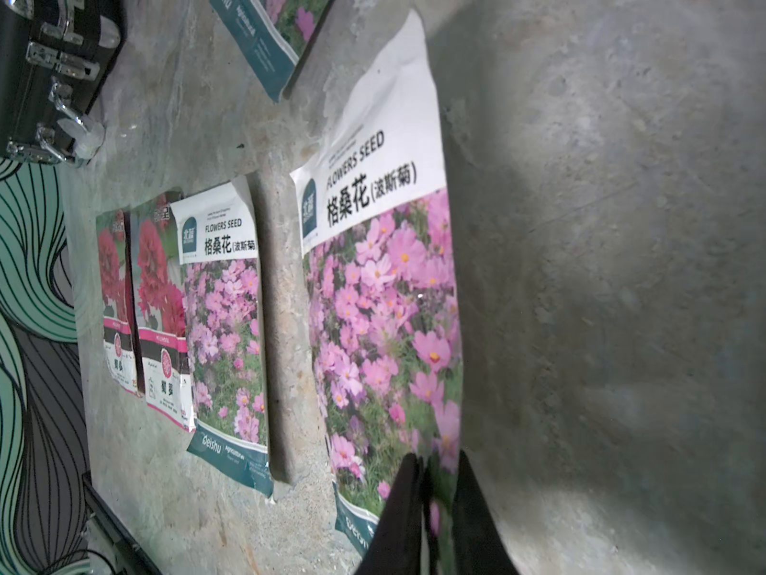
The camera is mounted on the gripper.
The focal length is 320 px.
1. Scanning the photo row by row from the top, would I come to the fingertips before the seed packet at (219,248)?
No.
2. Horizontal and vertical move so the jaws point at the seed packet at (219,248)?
Move 13.0 cm to the left and 1.7 cm up.
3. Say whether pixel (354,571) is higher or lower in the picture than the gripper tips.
Pixel (354,571) is lower in the picture.
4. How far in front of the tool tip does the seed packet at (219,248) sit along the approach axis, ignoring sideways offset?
Around 12.4 cm forward.
